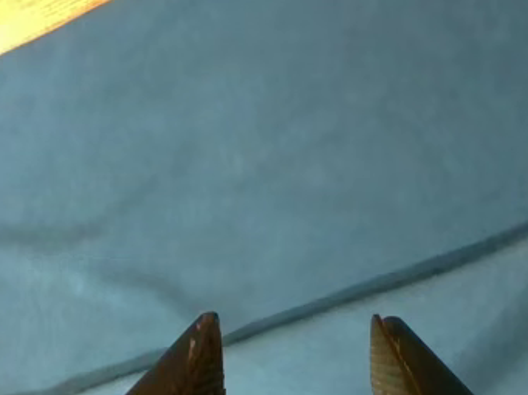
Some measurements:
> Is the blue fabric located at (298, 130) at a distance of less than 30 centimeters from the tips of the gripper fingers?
yes
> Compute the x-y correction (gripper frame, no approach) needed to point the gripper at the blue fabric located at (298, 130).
left by 0.6 centimeters and down by 2.2 centimeters
